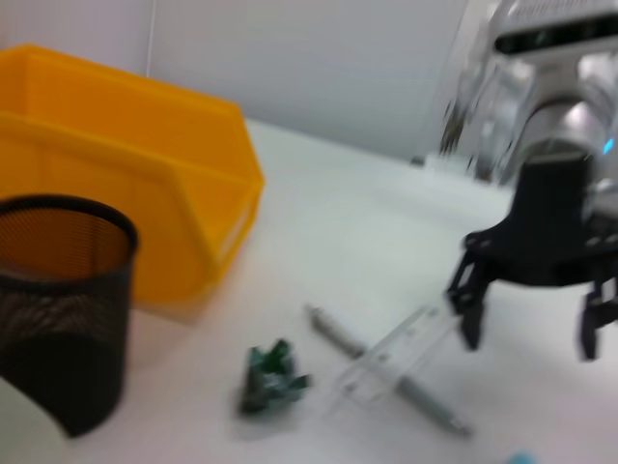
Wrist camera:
nearer to lens (the point at [436, 53] / the point at [488, 175]):
the point at [436, 53]
nearer to lens (the point at [103, 215] / the point at [274, 19]):
the point at [103, 215]
nearer to lens (the point at [266, 441] / the point at [493, 397]):
the point at [266, 441]
the point at [598, 379] / the point at [274, 19] distance:
58.4 centimetres
depth to the point at [598, 379]:
46.1 centimetres
d(the point at [266, 441], the point at [436, 53]):
60.8 centimetres
